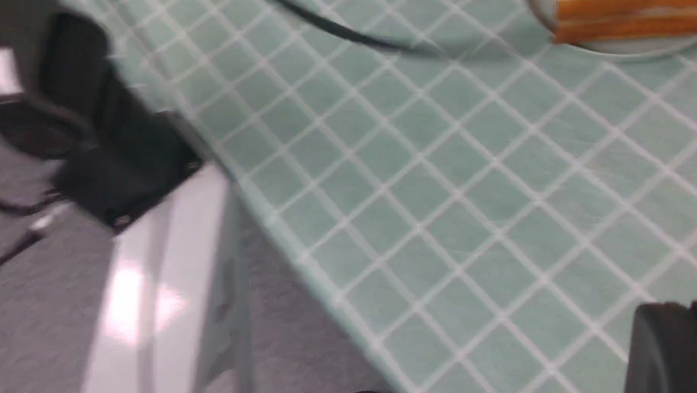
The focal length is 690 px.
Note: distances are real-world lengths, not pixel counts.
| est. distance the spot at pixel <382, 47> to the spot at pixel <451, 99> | 9.4 centimetres |
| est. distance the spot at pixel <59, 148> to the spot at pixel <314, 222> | 20.0 centimetres |
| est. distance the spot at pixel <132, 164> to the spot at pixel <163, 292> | 11.4 centimetres |
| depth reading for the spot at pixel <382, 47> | 63.5 centimetres |
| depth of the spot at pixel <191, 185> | 63.4 centimetres |
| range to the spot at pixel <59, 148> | 54.5 centimetres |
